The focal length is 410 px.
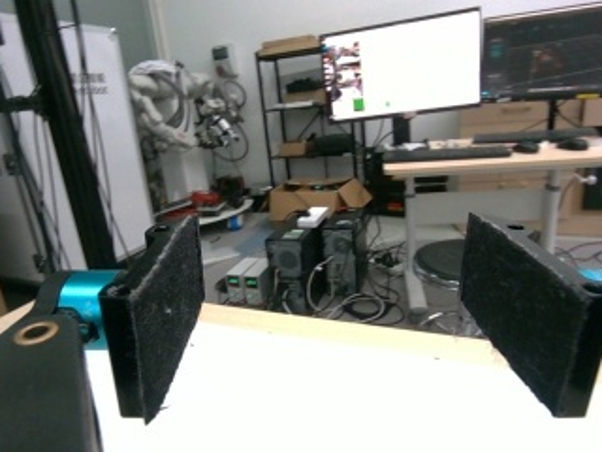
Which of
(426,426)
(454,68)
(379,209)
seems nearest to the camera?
(426,426)

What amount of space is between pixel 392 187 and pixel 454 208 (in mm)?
1030

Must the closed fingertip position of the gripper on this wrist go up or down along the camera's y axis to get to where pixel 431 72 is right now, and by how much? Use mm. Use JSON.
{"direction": "up", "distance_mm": 624}

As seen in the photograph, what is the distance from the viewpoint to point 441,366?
0.436 metres

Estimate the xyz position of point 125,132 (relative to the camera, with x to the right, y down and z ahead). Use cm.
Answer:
(-108.1, -57.2, 247.3)

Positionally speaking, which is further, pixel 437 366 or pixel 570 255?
pixel 570 255

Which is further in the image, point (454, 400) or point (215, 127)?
point (215, 127)

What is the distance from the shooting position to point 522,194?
6.135ft

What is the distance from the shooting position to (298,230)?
1.807 meters

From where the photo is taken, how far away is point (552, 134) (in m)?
1.641

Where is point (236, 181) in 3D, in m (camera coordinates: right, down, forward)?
(-0.565, -0.384, 3.543)

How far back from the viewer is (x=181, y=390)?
434 mm

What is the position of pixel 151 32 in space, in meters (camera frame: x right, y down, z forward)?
(-1.325, -1.709, 3.564)

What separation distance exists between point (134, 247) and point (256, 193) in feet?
4.015

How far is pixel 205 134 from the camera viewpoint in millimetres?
3131

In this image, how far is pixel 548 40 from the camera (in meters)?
1.584

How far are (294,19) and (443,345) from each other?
3.259 metres

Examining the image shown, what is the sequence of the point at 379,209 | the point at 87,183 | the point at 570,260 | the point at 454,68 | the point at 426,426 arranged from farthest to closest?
the point at 379,209
the point at 570,260
the point at 454,68
the point at 87,183
the point at 426,426

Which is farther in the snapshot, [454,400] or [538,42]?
[538,42]

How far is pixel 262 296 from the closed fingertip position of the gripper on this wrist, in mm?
1836

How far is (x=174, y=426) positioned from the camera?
0.384m

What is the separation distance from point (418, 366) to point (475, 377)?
0.181 ft

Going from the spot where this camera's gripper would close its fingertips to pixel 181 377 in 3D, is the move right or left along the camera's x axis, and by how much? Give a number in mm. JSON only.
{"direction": "left", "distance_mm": 140}

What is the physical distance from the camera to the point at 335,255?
1.878m

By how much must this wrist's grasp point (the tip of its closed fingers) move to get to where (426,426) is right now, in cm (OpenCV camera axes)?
(10.4, 16.9, 24.7)

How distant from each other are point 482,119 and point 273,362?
7.729 feet

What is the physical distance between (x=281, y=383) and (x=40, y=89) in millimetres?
1289
